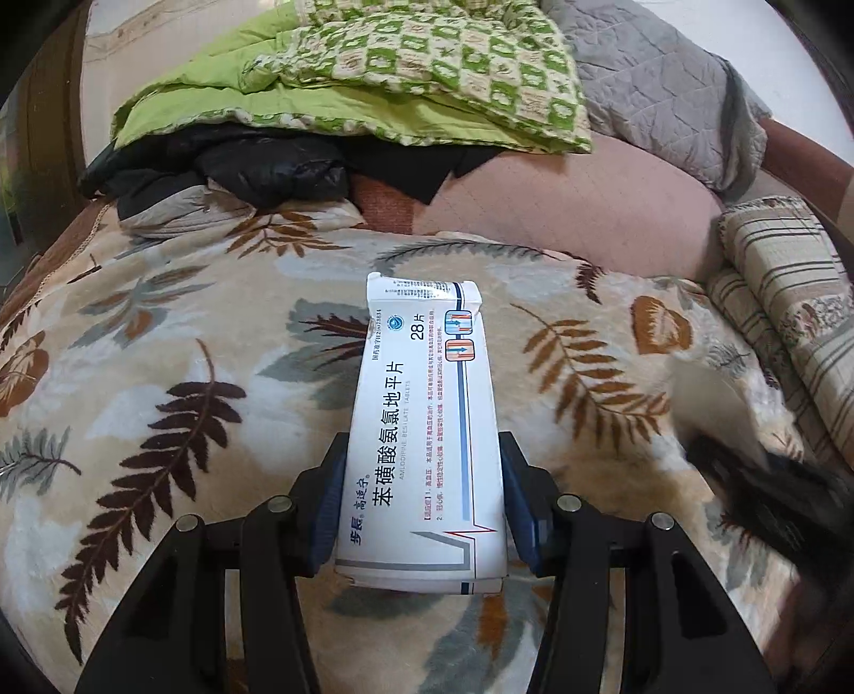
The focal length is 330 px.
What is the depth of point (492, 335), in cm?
26.2
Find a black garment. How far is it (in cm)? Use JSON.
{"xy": [257, 166], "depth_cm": 28.0}
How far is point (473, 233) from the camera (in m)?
0.42
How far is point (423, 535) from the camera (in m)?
0.08
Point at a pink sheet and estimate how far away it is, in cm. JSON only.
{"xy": [560, 208], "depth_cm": 39.9}
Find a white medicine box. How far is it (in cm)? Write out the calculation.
Position in the image: (421, 416)
Edge pixels: (350, 428), (498, 442)
Span in pixels = sqrt((498 - 350)**2 + (442 - 428)**2) = 149 px
Actual span ~ 4.9 cm
Distance = focal length * actual span / span in pixels = 330 * 4.9 / 149 = 10.9 cm
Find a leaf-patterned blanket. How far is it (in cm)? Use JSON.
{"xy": [160, 374], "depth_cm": 17.3}
